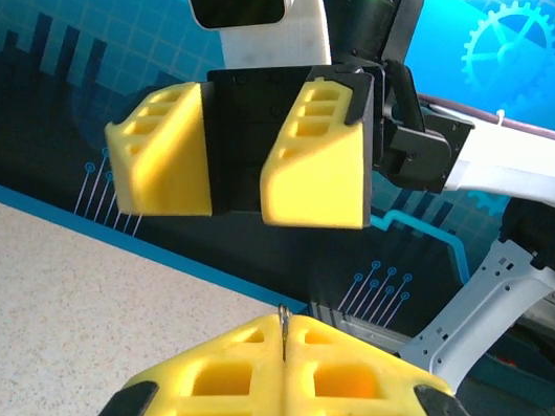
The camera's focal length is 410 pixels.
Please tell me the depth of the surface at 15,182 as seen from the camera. Looks like 71.2 cm.
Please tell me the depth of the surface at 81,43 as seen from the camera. Looks like 62.3 cm.
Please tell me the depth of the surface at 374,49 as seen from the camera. Looks like 24.0 cm.
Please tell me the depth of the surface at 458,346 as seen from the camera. Looks like 45.0 cm.
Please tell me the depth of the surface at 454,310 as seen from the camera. Looks like 46.1 cm.
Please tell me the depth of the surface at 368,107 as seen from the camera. Looks like 13.4 cm.
